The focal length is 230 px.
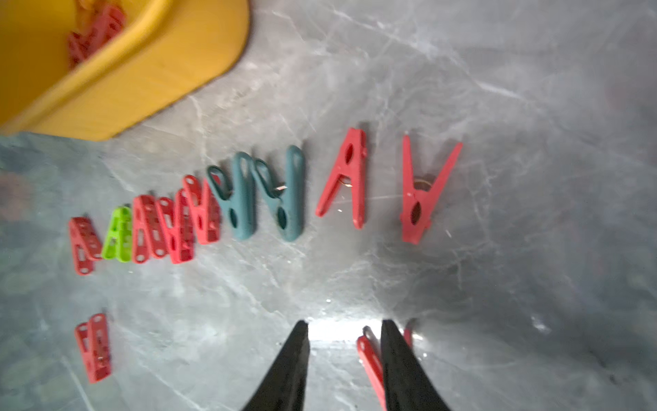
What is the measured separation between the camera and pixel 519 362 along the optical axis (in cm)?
11.0

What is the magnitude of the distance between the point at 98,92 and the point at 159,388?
0.741ft

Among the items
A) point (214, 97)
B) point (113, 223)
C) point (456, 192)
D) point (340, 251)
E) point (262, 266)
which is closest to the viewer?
point (456, 192)

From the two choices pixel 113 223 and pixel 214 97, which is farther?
pixel 113 223

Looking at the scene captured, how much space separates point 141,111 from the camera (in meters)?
0.20

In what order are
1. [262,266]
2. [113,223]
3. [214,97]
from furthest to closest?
1. [113,223]
2. [214,97]
3. [262,266]

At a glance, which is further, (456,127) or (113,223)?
(113,223)

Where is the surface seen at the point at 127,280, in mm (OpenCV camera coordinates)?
(-190, 66, 228)

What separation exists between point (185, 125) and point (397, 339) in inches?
8.57

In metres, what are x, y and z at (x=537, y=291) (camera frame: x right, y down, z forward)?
(0.100, 0.039, 0.108)

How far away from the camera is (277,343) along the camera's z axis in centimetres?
16.3

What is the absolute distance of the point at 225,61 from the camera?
174 mm

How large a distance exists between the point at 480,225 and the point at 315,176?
0.321 feet

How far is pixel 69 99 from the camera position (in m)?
0.17

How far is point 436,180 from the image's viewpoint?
0.12 metres

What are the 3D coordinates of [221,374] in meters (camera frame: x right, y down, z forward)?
(-0.081, 0.119, 0.182)

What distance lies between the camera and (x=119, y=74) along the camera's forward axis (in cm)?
15.7

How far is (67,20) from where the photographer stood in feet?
0.80

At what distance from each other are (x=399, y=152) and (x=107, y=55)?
180 millimetres

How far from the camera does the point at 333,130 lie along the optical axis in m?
0.15

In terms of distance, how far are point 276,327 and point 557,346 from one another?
0.15m

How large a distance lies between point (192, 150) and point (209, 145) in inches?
0.75

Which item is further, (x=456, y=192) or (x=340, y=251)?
(x=340, y=251)
